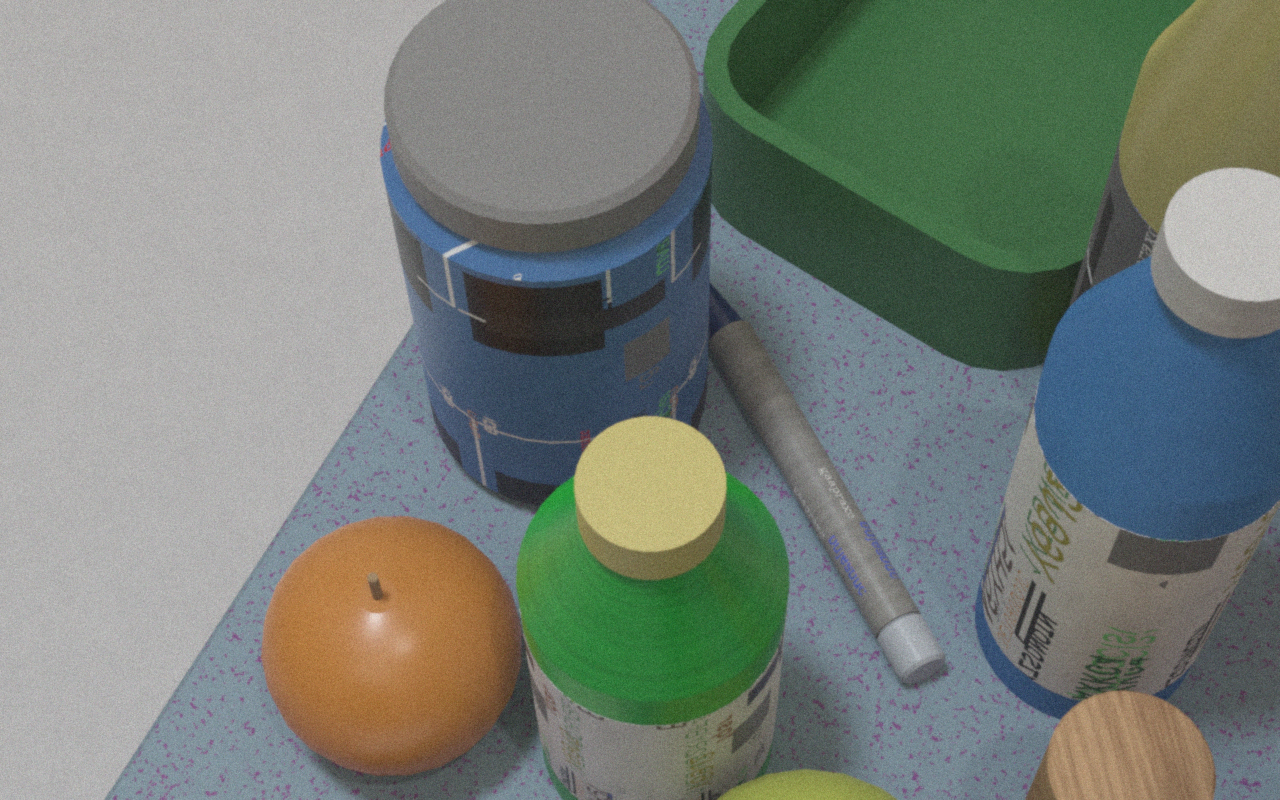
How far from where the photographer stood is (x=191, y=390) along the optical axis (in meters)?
1.353

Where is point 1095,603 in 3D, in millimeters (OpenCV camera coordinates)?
(103, 46, 478)

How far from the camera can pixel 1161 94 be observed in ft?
1.488

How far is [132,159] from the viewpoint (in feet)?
4.735

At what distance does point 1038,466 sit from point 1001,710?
102mm

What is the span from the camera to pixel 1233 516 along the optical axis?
43.7 cm

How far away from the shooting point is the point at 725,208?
2.001 feet

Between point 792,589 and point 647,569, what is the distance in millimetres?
146

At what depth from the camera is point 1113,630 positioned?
1.597 ft

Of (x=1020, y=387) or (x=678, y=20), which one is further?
(x=678, y=20)

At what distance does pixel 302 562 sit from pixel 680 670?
0.381 feet

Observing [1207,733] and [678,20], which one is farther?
[678,20]

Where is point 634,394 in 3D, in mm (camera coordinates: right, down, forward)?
(-1, -1, 521)

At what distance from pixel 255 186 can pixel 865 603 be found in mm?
962

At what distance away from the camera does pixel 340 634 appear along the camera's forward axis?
0.492m

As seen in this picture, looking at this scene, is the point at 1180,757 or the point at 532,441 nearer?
the point at 1180,757

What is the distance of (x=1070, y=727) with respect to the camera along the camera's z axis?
465mm
